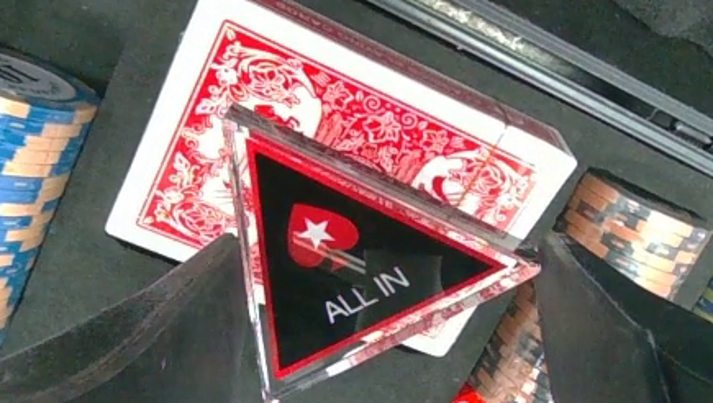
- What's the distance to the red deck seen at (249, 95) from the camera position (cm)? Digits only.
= 15.2
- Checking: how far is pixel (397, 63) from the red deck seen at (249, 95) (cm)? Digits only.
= 3.4
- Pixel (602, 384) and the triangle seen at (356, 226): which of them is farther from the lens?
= triangle seen at (356, 226)
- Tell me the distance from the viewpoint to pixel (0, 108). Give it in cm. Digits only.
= 14.7
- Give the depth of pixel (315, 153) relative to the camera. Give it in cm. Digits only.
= 14.4
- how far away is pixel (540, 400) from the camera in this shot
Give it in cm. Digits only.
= 18.5
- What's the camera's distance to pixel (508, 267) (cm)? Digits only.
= 15.0
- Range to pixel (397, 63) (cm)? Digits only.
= 15.8
